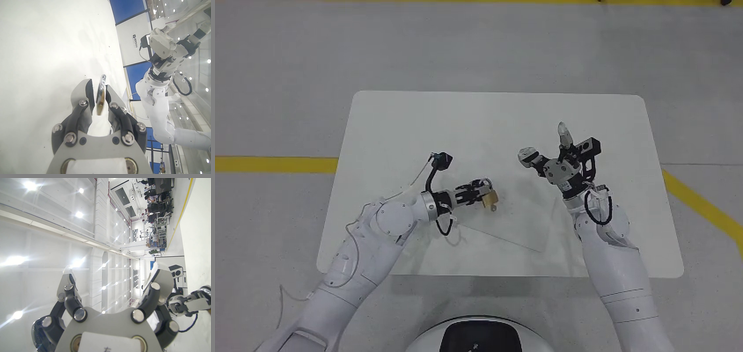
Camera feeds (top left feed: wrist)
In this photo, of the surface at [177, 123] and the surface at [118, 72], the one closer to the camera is the surface at [118, 72].
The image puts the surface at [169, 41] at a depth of 12.3 cm.
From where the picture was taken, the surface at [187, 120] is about 358.6 cm away.
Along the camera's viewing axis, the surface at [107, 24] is 39.4 cm out.
